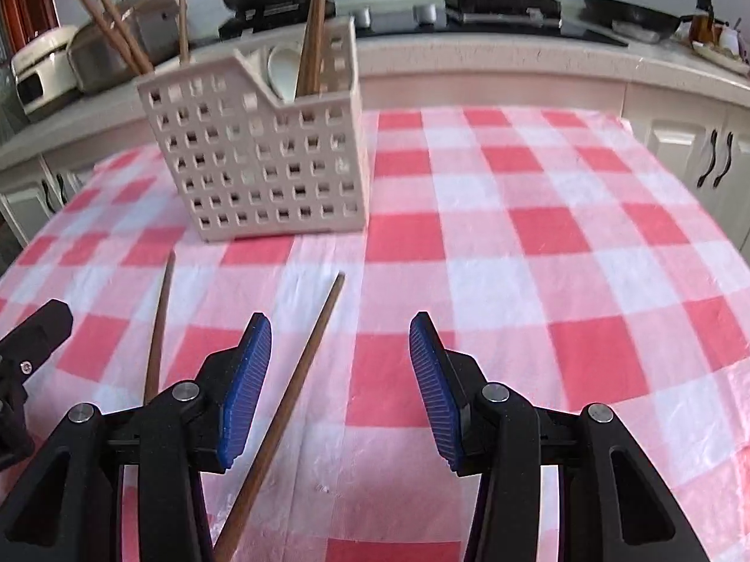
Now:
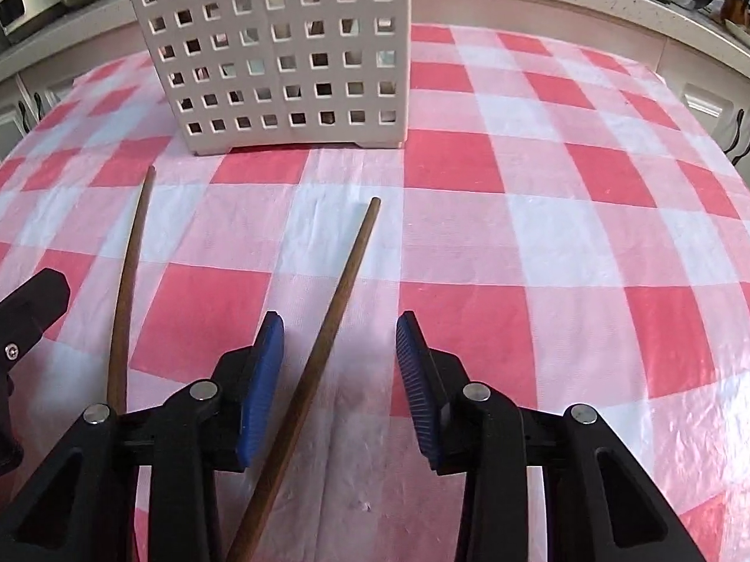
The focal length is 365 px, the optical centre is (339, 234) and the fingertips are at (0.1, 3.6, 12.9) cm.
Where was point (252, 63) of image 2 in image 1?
[245, 174]
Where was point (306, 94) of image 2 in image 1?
[287, 196]
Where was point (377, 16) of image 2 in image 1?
[332, 134]
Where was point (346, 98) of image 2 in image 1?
[317, 197]
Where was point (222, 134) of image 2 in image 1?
[226, 227]
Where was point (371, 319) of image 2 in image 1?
[333, 361]
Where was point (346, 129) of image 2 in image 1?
[319, 221]
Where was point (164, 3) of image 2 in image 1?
[176, 129]
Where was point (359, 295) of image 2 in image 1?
[325, 345]
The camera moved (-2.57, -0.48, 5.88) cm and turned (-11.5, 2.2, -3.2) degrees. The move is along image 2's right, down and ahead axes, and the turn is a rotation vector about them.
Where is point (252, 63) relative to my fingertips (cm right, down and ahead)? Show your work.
Match in image 1: (245, 174)
Lens distortion: too large to triangulate
Depth by eye ≈ 17.3 cm
Right of the camera ≈ -4.6 cm
Down from the camera ≈ -9.0 cm
From the fingertips = (right, down, depth) - fingertips = (-4.6, -9.0, 17.3) - (0.1, 3.6, 12.9) = (-4.7, -12.6, 4.4) cm
Between the fingers? no
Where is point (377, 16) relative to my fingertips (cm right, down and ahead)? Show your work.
Match in image 1: (332, 134)
Lens distortion: too large to triangulate
Depth by eye ≈ 14.8 cm
Right of the camera ≈ 1.8 cm
Down from the camera ≈ -10.2 cm
From the fingertips = (right, down, depth) - fingertips = (1.8, -10.2, 14.8) - (0.1, 3.6, 12.9) = (1.7, -13.8, 1.9) cm
Between the fingers? no
